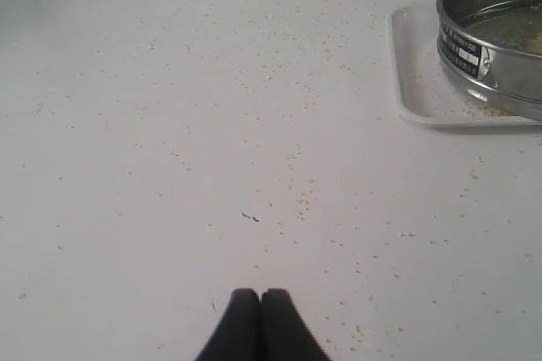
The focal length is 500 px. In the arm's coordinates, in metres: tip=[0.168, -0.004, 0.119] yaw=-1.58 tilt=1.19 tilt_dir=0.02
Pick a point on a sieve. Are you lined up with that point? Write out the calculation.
Sieve: pixel (510, 71)
Spot straight below the gripper: below the image
Gap right in the image ~ 0.167 m
Gap up in the image ~ 0.241 m
Image right, in the arm's axes = (cos(yaw), sin(yaw)) = (cos(-1.58), sin(-1.58)) = (-0.009, -1.000)
Image up, in the arm's axes = (-sin(yaw), cos(yaw)) = (1.000, -0.009)
Move = gap right * image right + gap up * image up = 0.167 * (-0.009, -1.000) + 0.241 * (1.000, -0.009) = (0.239, -0.169) m
Target = tip + move = (0.168, -0.004) + (0.239, -0.169) = (0.407, -0.173) m
Length of the move = sqrt(0.239**2 + (-0.169)**2) = 0.293 m
Lined up (within 0.02 m)? 0.293 >= 0.02, so no
